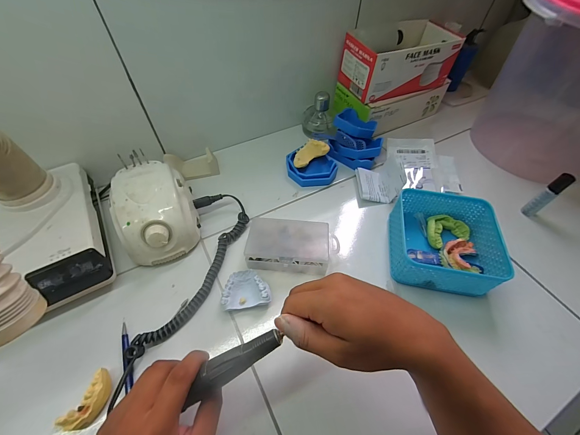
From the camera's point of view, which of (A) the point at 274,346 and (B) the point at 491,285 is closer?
(A) the point at 274,346

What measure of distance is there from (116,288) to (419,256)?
43.2 cm

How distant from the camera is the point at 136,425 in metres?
0.207

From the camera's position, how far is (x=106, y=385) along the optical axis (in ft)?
0.951

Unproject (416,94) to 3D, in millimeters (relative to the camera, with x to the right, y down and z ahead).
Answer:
(255, -247, 535)

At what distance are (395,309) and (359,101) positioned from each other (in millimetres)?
417

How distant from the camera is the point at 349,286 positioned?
0.761 ft

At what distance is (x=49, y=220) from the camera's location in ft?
1.157

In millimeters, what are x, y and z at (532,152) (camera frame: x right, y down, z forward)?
(460, -124, 505)

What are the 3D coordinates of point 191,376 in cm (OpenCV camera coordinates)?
(-8.6, 14.0, 23.4)

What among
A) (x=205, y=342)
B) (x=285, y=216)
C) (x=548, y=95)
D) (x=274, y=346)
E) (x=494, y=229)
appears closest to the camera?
(x=274, y=346)

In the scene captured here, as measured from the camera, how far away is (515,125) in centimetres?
51.3

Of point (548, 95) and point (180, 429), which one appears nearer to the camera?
point (180, 429)

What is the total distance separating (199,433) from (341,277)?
185mm

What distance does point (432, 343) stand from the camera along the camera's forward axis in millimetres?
211

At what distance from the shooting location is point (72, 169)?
0.407m

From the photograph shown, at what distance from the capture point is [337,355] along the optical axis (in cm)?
21.1

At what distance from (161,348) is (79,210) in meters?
0.216

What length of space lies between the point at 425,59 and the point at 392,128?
0.432ft

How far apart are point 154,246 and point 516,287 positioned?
49.3cm

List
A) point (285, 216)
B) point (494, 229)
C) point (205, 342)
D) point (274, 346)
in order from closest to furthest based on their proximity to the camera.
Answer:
point (274, 346), point (205, 342), point (494, 229), point (285, 216)

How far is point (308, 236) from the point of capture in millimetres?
386

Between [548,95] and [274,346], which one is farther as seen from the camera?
[548,95]
